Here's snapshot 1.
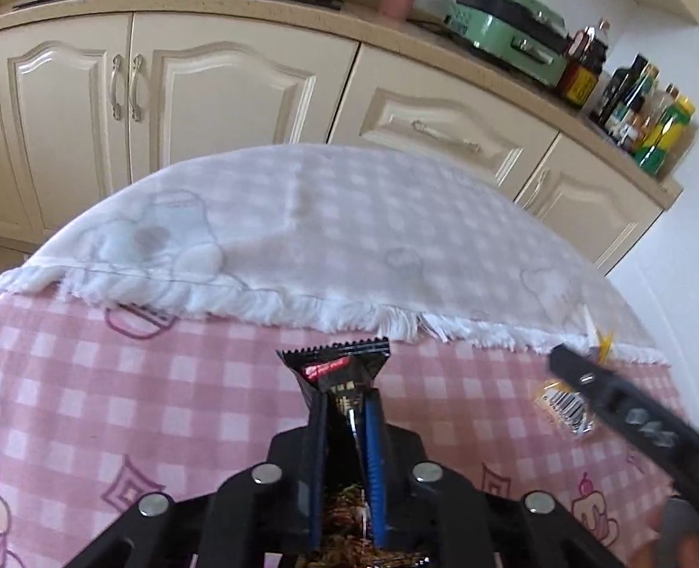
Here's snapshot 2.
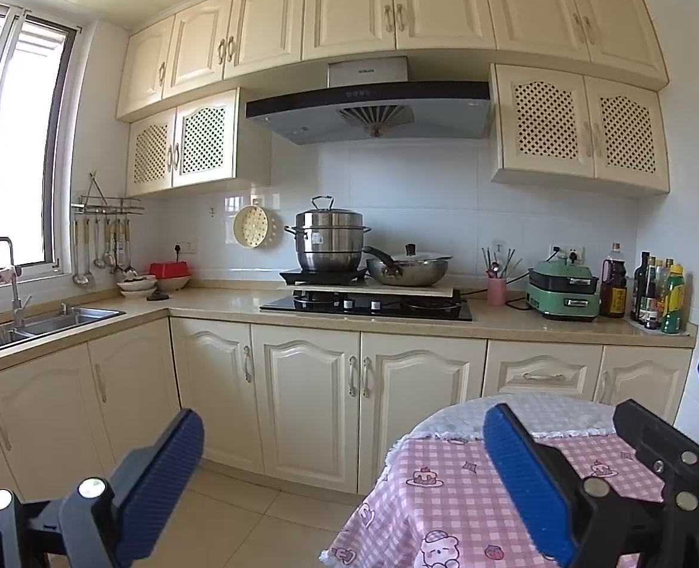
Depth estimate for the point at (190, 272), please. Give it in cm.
200.4 cm

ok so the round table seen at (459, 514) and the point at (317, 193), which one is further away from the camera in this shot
the point at (317, 193)

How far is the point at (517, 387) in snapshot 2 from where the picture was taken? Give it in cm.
105.3 cm

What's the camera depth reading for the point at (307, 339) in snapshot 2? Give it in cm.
122.7 cm

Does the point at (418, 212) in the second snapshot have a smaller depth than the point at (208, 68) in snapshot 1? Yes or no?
no

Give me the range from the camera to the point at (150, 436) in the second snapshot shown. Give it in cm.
123.0 cm

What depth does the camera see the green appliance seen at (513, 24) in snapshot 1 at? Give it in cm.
54.4 cm

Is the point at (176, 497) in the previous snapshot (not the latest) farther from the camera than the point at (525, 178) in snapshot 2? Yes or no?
no

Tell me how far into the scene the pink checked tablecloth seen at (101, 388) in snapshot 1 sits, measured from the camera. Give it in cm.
12.3 cm

